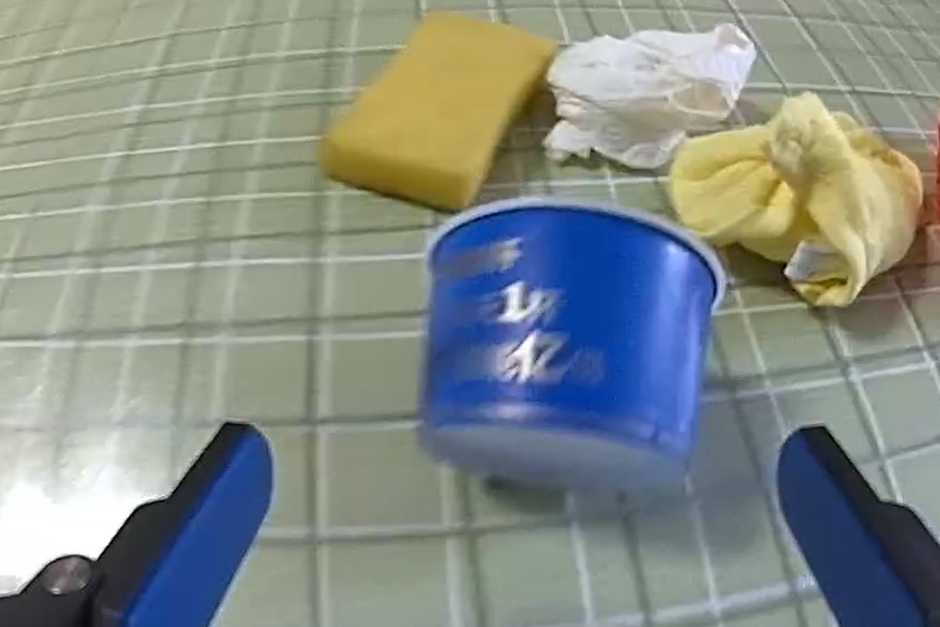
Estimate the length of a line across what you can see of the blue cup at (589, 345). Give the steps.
True size ~ 6.5 cm
Endpoints: (428, 330), (702, 356)
Apparent size = sqrt((702 - 428)**2 + (356 - 330)**2) = 275 px
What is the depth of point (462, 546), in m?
0.178
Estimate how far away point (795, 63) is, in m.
0.340
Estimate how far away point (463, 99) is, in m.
0.263
